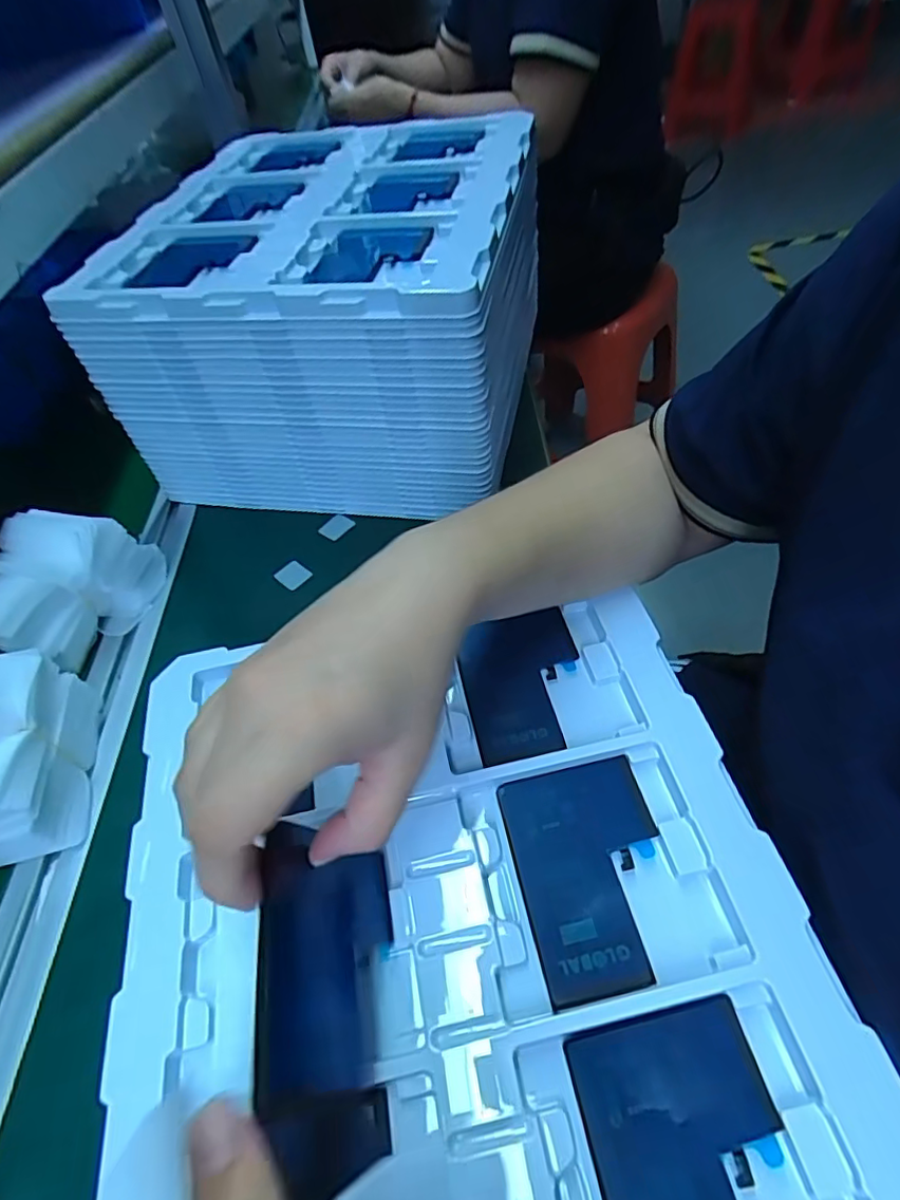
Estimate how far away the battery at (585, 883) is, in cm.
26.0
